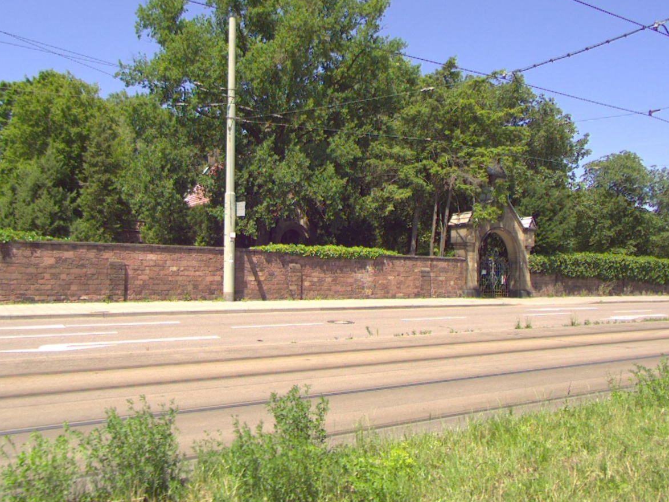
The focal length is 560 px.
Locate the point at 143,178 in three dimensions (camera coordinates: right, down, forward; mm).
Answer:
(-9222, -3370, 26228)

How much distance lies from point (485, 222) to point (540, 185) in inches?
177

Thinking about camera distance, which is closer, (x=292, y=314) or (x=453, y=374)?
(x=453, y=374)

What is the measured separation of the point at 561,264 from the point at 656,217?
26587 mm

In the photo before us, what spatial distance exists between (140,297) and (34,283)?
11.3 feet

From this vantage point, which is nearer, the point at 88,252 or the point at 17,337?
the point at 17,337

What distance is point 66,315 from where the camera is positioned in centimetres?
1426

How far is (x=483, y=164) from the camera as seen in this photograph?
30.7m

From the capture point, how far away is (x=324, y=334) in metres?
12.8

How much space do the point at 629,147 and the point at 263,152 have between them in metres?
41.2

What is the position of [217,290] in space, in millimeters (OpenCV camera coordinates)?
(-4504, 1442, 21045)

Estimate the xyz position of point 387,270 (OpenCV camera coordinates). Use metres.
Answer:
(2.36, 0.85, 26.27)

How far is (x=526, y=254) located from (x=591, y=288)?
674cm

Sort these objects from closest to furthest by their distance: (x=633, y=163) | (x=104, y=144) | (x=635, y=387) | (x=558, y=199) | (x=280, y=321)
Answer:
(x=635, y=387) → (x=280, y=321) → (x=558, y=199) → (x=104, y=144) → (x=633, y=163)

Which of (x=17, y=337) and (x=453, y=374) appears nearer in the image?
(x=453, y=374)

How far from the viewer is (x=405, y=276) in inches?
1059

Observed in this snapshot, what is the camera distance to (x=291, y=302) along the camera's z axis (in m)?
19.2

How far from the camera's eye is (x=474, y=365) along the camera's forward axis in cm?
912

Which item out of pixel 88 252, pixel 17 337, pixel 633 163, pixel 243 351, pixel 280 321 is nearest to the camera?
pixel 243 351

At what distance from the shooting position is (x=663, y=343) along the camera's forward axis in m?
12.8

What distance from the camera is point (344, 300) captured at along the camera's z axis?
21.1m

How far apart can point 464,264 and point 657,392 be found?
76.2 ft

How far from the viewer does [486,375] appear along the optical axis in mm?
8333
